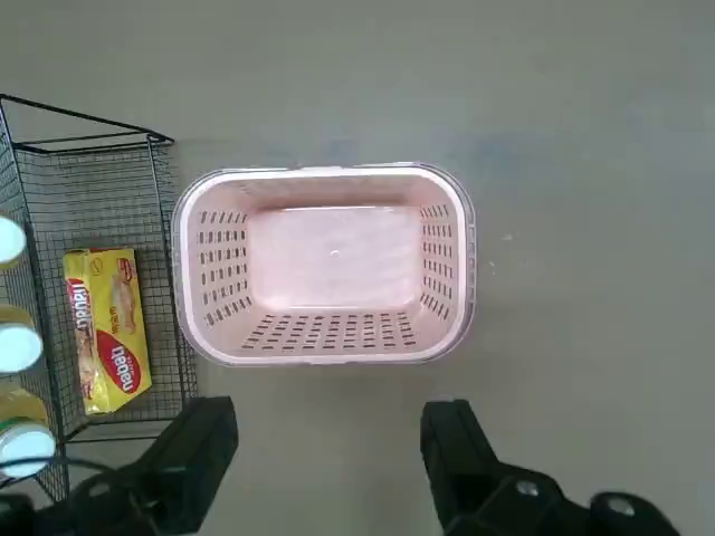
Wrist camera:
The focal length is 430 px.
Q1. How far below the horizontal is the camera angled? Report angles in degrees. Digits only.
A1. 85

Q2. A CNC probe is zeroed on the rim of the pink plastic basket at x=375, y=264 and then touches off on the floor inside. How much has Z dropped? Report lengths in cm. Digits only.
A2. 16.9

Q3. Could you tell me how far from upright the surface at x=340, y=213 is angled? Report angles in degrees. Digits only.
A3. 88

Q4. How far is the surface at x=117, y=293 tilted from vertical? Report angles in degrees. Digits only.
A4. 9

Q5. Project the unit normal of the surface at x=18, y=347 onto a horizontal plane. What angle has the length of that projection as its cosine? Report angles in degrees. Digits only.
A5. 42

